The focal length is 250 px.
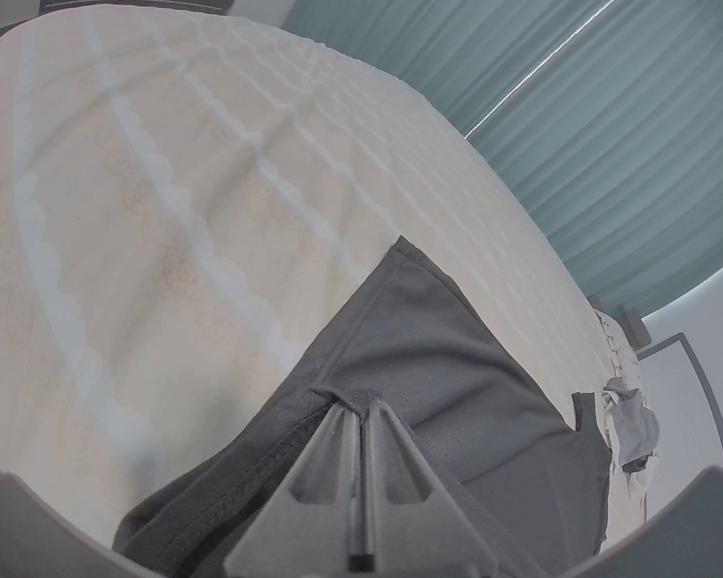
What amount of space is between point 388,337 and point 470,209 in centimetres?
36.1

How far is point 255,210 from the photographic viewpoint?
149 mm

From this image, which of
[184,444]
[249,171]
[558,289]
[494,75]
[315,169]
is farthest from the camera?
[494,75]

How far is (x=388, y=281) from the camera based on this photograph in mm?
181

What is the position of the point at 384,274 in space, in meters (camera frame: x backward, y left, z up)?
(-0.183, -0.016, 0.011)

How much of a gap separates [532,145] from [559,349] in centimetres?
131.2

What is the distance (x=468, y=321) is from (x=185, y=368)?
0.648 ft

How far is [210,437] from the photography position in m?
0.085

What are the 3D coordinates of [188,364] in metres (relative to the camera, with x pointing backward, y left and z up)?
(-0.093, 0.072, -0.032)

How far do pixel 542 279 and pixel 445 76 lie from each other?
4.402ft

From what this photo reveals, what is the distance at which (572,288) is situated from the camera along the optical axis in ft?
2.747

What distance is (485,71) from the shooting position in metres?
1.020

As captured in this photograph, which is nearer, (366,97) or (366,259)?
(366,259)

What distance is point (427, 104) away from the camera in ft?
2.992

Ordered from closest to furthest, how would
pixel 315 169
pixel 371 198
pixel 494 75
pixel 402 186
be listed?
pixel 315 169
pixel 371 198
pixel 402 186
pixel 494 75

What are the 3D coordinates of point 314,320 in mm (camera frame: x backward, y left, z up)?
(-140, 26, -18)

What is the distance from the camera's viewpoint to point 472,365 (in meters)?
0.182

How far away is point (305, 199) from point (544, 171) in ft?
5.193

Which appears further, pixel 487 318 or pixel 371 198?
pixel 487 318

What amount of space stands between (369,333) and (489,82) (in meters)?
1.618

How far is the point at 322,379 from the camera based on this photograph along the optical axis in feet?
0.388

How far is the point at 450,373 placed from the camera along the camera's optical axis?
0.164 metres

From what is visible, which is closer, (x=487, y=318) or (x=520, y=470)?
(x=520, y=470)
